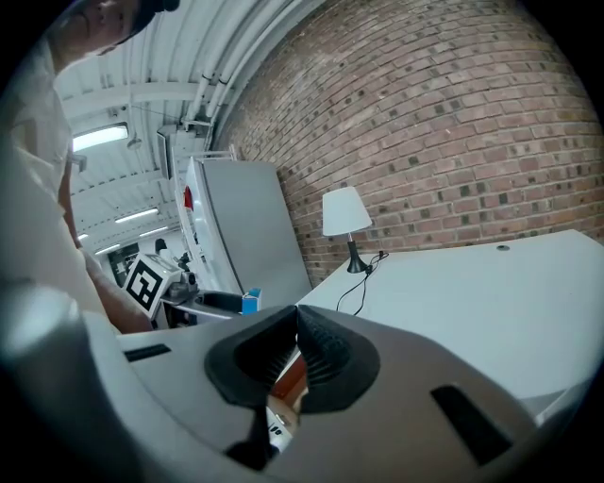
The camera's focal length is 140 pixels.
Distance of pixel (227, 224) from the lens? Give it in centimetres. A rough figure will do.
71 centimetres
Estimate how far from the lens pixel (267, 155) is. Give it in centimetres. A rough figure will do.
109 centimetres
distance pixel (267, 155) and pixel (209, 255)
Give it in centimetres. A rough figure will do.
91 centimetres
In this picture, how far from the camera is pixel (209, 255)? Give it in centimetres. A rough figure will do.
82 centimetres
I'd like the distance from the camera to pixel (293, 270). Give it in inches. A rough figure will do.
39 inches
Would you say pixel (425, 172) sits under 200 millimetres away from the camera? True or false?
False
